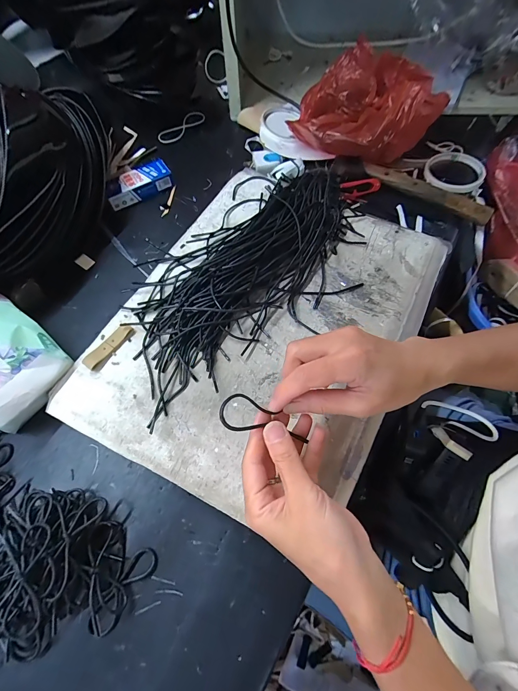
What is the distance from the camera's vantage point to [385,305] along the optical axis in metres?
0.36

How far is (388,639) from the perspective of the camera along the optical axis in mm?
189

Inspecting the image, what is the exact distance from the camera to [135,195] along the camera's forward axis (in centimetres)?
47.0

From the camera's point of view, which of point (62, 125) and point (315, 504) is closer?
point (315, 504)

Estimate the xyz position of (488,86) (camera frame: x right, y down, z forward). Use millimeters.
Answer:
(410, -463, 554)

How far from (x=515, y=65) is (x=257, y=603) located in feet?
2.76

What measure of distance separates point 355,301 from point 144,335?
24.3 cm

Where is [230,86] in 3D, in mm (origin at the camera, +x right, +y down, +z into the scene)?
(-49, -446, 534)

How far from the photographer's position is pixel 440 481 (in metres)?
0.34

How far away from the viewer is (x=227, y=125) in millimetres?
578

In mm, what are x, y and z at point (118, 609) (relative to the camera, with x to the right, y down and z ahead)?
(-116, 218, 255)

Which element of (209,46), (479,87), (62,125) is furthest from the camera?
(209,46)

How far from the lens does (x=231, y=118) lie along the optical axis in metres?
0.57

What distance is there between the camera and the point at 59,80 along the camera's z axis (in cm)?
50.7

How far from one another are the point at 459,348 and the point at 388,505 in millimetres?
203

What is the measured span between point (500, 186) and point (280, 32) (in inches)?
21.37

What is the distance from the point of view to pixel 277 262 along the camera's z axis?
1.195 feet

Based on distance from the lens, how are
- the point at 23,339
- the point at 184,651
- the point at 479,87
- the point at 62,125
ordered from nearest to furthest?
the point at 184,651 < the point at 23,339 < the point at 62,125 < the point at 479,87

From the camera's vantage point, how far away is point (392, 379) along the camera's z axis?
0.22m

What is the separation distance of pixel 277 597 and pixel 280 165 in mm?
530

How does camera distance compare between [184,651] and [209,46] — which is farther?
[209,46]

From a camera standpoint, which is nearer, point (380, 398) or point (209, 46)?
point (380, 398)

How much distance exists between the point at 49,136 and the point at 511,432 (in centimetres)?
64.5
